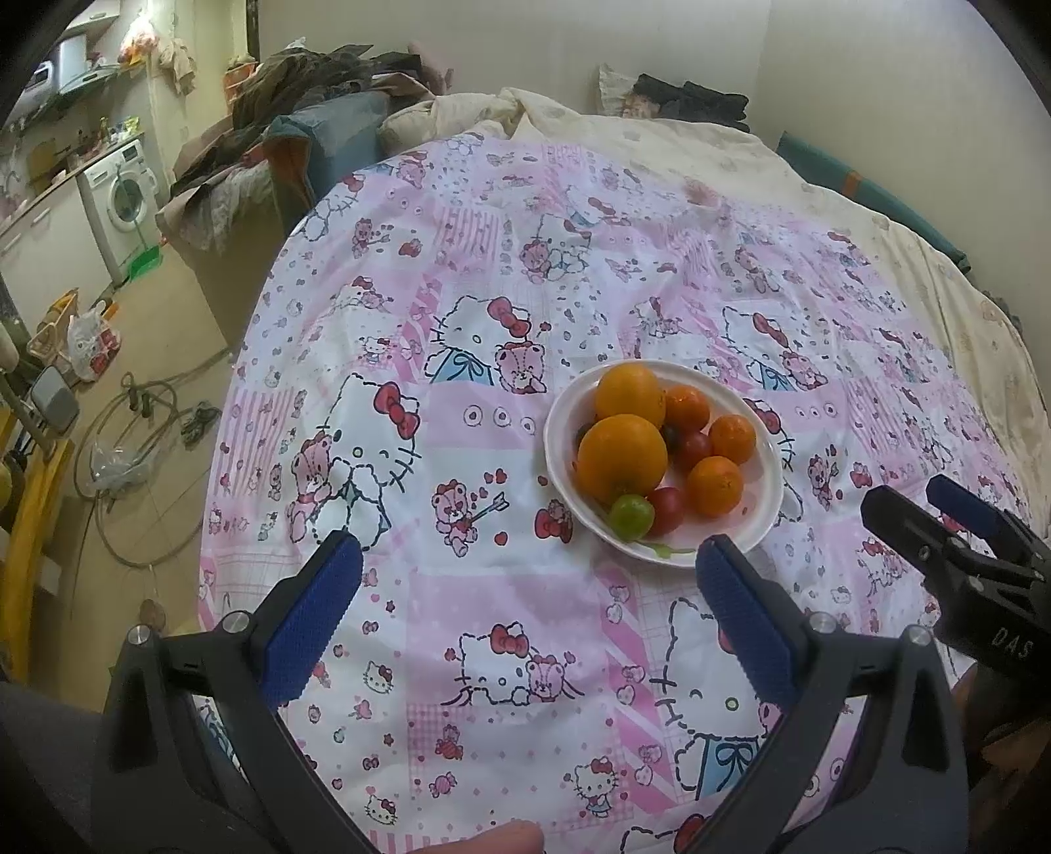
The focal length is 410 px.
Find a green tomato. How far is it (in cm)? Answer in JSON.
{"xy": [632, 514], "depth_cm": 24.3}
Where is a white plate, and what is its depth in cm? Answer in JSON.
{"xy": [753, 517], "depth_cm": 26.7}
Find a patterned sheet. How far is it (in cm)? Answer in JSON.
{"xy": [505, 668], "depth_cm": 20.0}
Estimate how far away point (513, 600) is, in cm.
23.2
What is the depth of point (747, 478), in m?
0.302
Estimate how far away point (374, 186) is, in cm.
42.1
